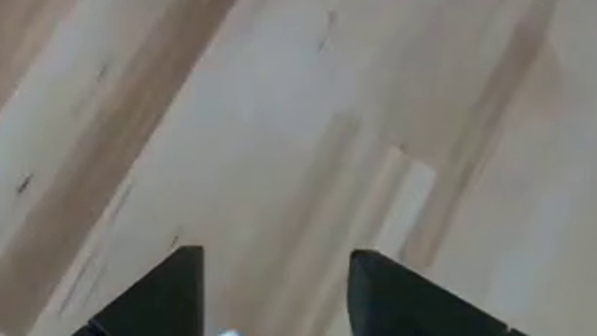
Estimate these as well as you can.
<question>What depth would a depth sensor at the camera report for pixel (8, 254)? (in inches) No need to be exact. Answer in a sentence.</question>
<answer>I'd say 7 inches.</answer>
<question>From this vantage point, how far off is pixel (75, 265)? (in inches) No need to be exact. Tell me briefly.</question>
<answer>Looks like 7 inches.</answer>
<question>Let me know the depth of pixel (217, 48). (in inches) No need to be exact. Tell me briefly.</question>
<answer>Somewhere near 8 inches.</answer>
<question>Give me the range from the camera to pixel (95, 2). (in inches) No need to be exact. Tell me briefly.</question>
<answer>About 8 inches.</answer>
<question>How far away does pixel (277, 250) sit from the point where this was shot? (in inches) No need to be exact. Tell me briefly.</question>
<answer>8 inches or so.</answer>
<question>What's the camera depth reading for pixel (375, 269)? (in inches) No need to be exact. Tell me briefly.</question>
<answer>4 inches, roughly.</answer>
